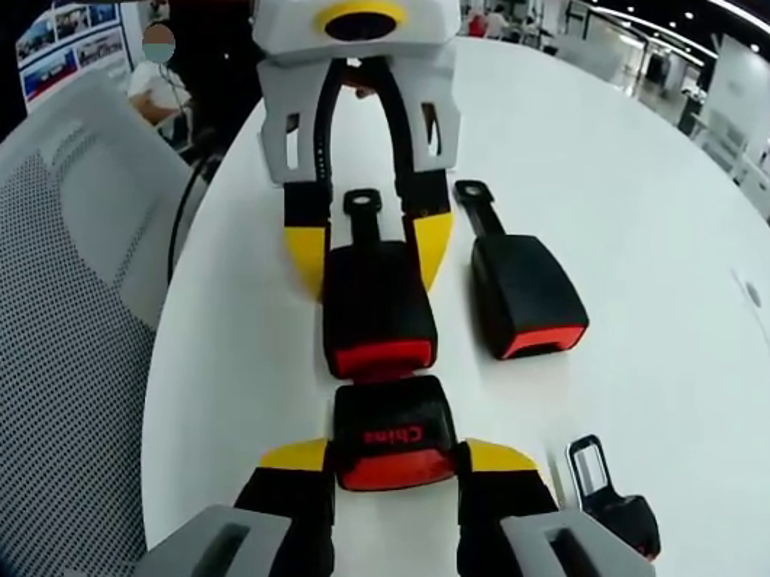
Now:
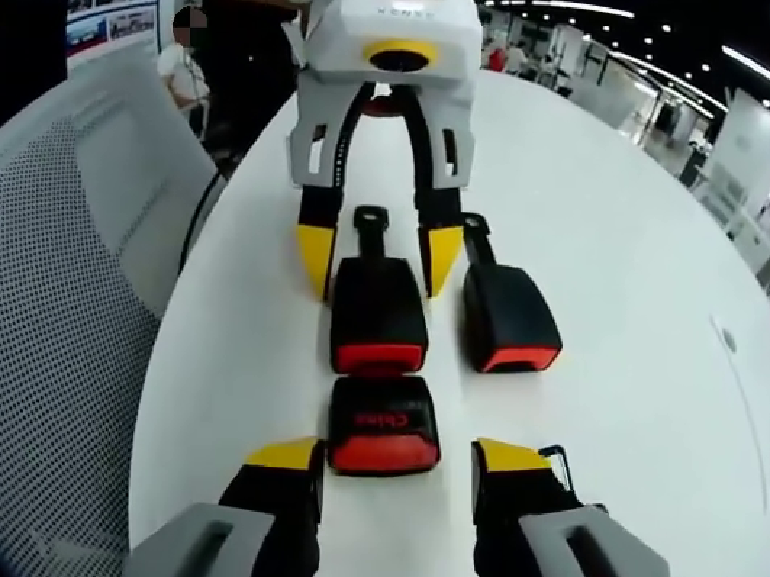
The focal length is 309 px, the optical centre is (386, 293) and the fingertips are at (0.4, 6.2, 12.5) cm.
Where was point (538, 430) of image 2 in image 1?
[569, 418]
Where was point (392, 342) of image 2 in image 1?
[396, 340]
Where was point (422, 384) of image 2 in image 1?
[435, 383]
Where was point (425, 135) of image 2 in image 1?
[402, 112]
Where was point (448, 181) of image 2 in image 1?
[432, 163]
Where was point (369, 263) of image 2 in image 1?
[362, 252]
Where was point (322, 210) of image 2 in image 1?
[309, 208]
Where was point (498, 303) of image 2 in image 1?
[511, 279]
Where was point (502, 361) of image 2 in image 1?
[524, 346]
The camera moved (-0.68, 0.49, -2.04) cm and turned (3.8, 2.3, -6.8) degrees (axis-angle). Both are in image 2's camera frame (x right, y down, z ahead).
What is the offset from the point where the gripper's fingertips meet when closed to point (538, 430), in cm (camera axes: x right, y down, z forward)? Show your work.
In image 1: (569, 418)
Lens distortion: too large to triangulate
Depth ≈ 15.5 cm
Right of the camera ≈ 9.1 cm
Down from the camera ≈ 8.2 cm
Offset = (right, down, depth) − fingertips = (9.1, 8.2, 15.5) − (0.4, 6.2, 12.5) = (8.7, 2.0, 3.0) cm
Would the fingertips close on that exact spot? no
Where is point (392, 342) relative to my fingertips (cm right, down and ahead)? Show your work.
In image 1: (396, 340)
Lens distortion: small
Without the rotation = (396, 340) rotated by (-3.8, -2.3, 6.8) degrees = (377, 361)
Parallax in y = 361 − 342 = 19 px
Pixels from centre = 361 − 293 = 68 px
Depth = (focal length × move down − pixels from centre × move ahead) / parallax = (309 × 0.49 − 68 × (-2.04)) / 19 = (151.41 − (-138.72)) / 19 = 290.13 / 19 = 15.3 cm
Right of the camera = (x − centre x) × depth / focal length = (392 − 386) × 15.3 / 309 = 0.3 cm
Down from the camera = (y − centre y) × depth / focal length = (342 − 293) × 15.3 / 309 = 2.4 cm
Offset = (right, down, depth) − fingertips = (0.3, 2.4, 15.3) − (0.4, 6.2, 12.5) = (-0.1, -3.8, 2.8) cm
Would the fingertips close on that exact spot? no
